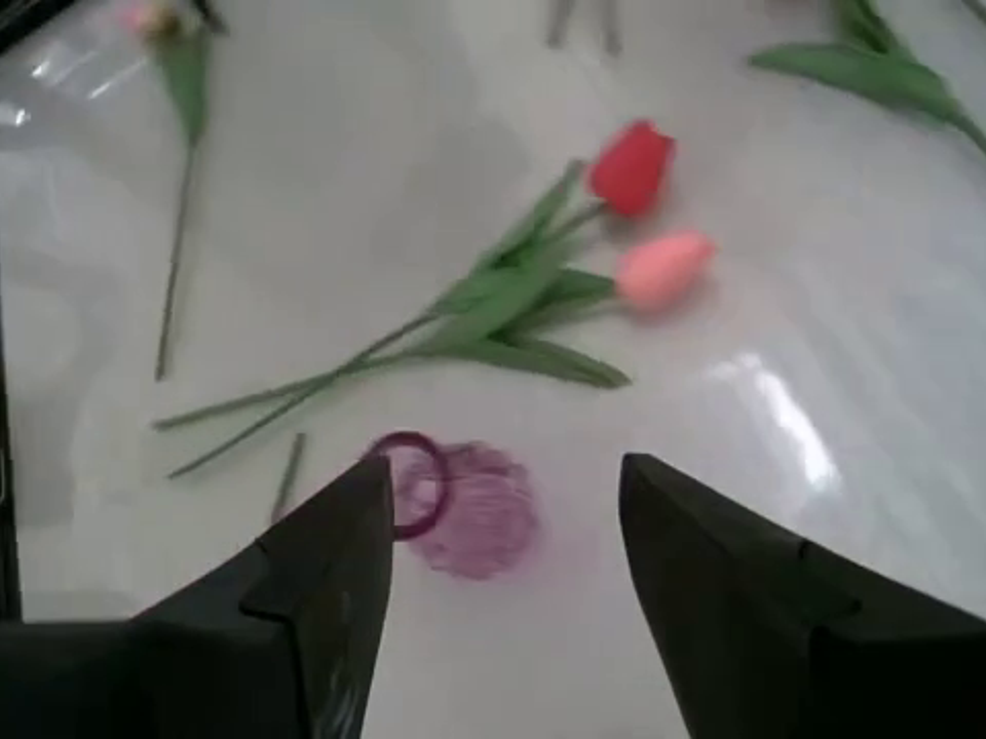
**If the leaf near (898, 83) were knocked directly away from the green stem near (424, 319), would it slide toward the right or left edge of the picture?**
Right.

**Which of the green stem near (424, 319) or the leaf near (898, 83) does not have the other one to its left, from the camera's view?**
The green stem.

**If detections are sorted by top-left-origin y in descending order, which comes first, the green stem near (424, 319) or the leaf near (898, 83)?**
The green stem.

